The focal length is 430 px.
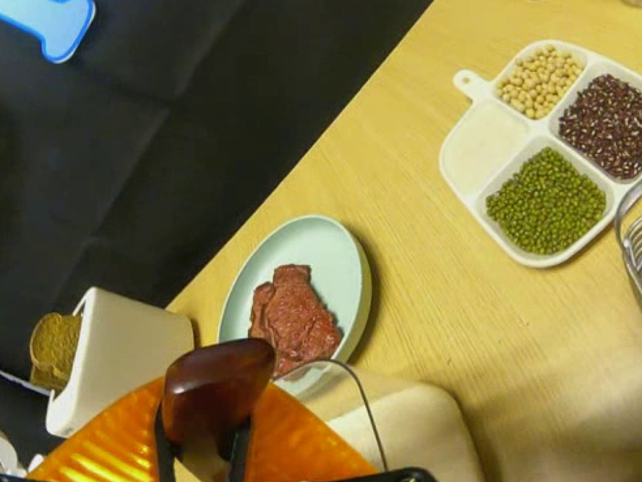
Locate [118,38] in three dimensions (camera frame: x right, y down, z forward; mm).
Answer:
(-249, -300, 439)

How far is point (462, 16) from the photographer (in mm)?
397

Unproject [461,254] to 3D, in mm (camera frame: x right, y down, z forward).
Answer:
(110, 13, 315)

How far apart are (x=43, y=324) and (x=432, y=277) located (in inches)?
16.32

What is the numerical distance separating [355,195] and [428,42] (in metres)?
0.23

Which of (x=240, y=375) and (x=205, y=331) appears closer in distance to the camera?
(x=240, y=375)

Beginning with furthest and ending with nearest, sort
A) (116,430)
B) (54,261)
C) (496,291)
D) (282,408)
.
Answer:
(54,261) > (496,291) > (282,408) > (116,430)

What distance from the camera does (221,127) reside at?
1.823ft

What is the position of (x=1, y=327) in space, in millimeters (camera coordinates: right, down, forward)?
(-653, 234, 686)

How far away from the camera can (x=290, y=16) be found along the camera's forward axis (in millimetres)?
472

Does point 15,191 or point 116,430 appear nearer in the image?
point 116,430

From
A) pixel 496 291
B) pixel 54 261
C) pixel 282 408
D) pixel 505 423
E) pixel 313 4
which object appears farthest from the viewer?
pixel 54 261

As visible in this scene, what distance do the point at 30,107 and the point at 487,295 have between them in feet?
2.01

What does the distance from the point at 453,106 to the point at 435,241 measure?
15.1 cm

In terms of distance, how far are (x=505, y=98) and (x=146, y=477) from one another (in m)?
0.37

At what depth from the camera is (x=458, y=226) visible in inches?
12.91

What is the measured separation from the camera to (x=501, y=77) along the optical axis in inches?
12.89

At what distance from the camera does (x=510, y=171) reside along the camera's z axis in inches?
11.51

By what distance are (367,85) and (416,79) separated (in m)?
0.09

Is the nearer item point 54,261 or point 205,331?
point 205,331

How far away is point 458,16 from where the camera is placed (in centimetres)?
40.5

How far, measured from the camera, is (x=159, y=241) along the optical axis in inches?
25.85

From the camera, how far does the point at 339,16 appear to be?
1.588ft
